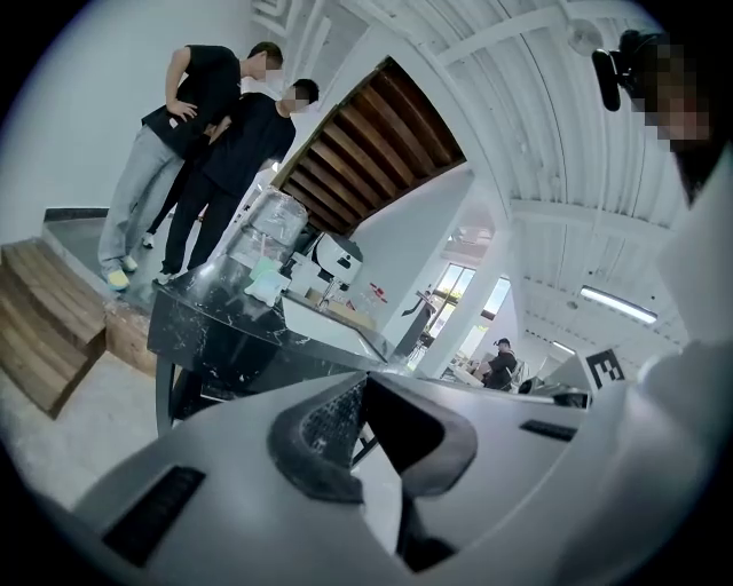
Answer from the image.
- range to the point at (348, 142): 1.54 meters
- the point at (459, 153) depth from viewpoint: 1.43 meters
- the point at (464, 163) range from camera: 1.51 meters
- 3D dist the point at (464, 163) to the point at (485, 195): 0.42 meters
